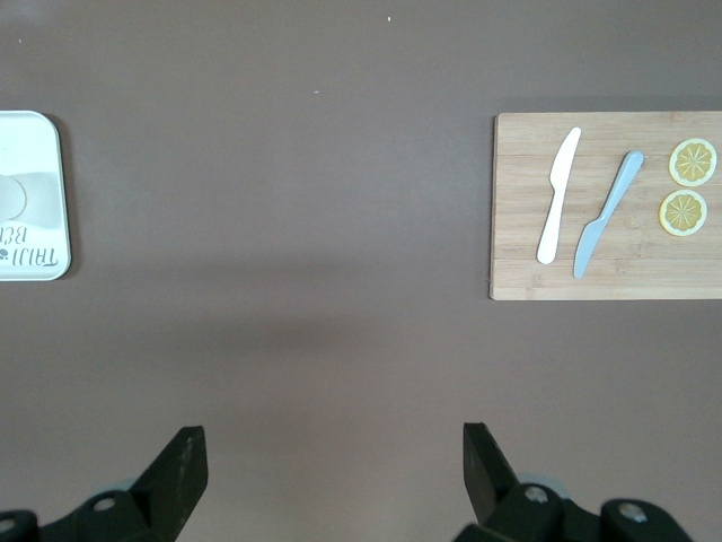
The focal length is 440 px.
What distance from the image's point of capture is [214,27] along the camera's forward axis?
1.790 feet

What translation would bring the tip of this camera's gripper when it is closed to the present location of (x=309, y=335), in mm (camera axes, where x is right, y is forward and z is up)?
(-63, 433, -26)

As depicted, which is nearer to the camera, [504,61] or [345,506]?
[504,61]

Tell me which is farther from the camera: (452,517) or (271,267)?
(452,517)

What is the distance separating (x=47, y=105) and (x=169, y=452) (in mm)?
620

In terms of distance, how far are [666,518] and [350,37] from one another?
576mm

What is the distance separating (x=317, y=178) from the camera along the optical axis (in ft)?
1.866

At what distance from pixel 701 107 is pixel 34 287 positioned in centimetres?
91.2

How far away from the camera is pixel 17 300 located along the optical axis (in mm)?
597

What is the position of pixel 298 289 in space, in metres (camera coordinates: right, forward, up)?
(-0.088, 0.589, -0.022)

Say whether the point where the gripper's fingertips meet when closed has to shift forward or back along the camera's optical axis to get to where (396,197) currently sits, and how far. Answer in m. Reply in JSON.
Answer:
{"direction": "forward", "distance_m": 0.407}

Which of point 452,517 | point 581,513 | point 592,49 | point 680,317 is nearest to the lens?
point 581,513

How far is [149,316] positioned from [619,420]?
2.198 ft

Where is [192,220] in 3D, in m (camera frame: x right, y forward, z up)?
(-0.228, 0.579, 0.069)

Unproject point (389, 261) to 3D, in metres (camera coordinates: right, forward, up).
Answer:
(0.035, 0.582, 0.015)

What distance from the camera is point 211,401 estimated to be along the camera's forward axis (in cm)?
61.2

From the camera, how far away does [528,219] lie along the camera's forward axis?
0.563 metres

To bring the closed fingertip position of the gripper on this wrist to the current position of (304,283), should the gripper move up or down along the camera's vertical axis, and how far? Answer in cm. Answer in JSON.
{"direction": "up", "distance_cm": 4.5}

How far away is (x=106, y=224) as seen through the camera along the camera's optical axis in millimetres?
581

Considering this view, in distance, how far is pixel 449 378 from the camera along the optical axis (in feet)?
1.976

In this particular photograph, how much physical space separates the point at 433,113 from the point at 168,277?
41.2cm

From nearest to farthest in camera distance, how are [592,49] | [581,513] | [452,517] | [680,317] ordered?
[581,513] → [592,49] → [680,317] → [452,517]

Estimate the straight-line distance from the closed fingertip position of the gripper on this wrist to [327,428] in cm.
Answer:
48.0

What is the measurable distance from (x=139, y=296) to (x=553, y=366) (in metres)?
0.576

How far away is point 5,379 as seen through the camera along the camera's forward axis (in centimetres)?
61.2

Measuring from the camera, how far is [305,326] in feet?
1.954

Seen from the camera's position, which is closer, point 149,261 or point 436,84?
point 436,84
